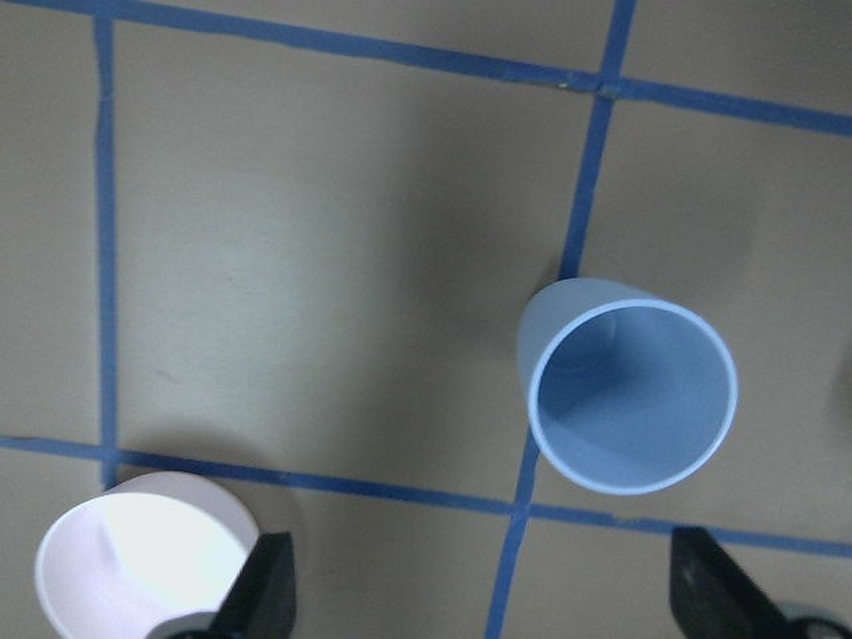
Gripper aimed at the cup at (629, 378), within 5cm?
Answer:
No.
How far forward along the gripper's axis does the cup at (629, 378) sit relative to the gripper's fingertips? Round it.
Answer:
Roughly 15cm.
